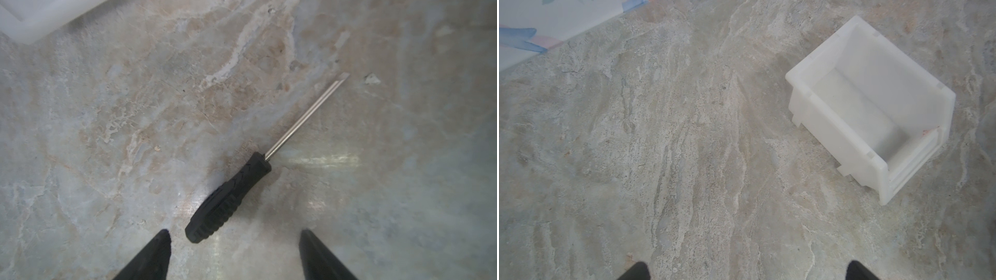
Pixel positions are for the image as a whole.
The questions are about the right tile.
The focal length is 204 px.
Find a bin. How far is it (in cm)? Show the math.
Pixel: (833, 133)
Edge pixels: (813, 50), (926, 161)
Apparent span = √((926 - 813)² + (161 - 50)²) = 158 px
True span ≈ 18.3 cm
Depth = focal length × true span / apparent span = 204 × 18.3 / 158 = 23.6 cm
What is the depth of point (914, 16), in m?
0.327
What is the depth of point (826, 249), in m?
0.253
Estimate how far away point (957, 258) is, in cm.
24.0
